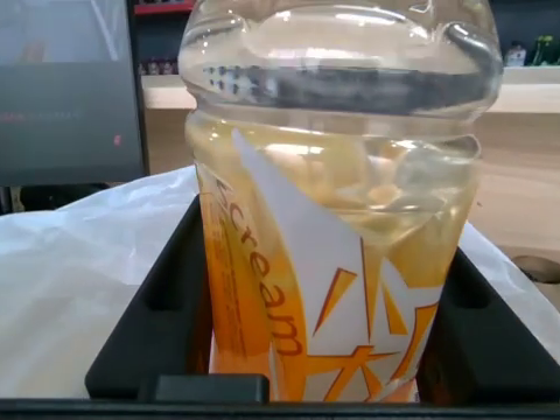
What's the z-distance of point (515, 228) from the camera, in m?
0.393 metres

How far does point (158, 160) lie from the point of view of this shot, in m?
0.416 metres

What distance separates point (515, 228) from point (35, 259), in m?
0.416 metres

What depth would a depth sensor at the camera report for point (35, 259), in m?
0.142 metres

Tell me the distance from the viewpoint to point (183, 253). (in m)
0.095 metres

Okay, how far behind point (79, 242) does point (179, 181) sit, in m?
0.034 metres

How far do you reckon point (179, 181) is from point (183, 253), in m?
0.101 metres

